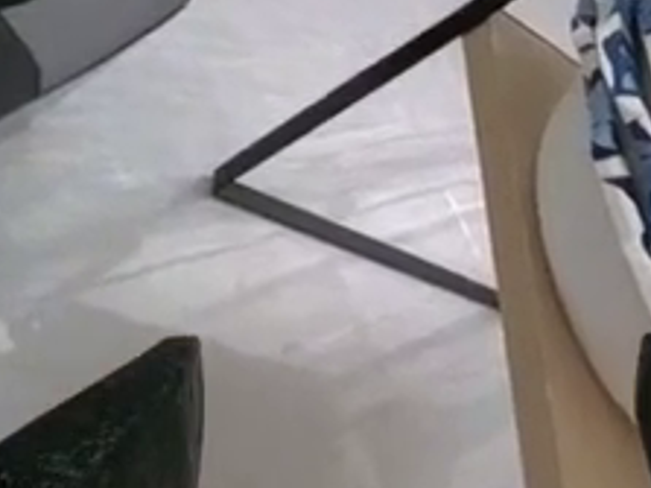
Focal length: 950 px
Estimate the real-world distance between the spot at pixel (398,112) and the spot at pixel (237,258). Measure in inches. 6.3 in
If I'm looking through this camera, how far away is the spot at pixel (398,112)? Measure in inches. Somewhere near 19.9 in.
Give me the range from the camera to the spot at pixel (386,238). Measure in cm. It's 45.7 cm away.
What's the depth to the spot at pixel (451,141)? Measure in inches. Roughly 20.8 in.
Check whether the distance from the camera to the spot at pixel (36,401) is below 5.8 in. no
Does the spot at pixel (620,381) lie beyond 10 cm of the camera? yes
